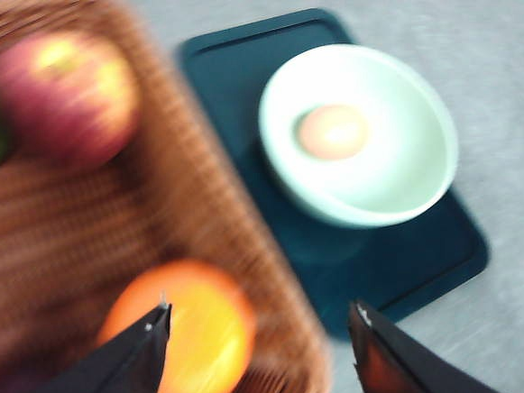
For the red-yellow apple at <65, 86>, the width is 8cm.
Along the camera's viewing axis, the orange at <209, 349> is 20cm out.
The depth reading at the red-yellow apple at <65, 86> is 22cm.
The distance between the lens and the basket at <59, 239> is 26cm.
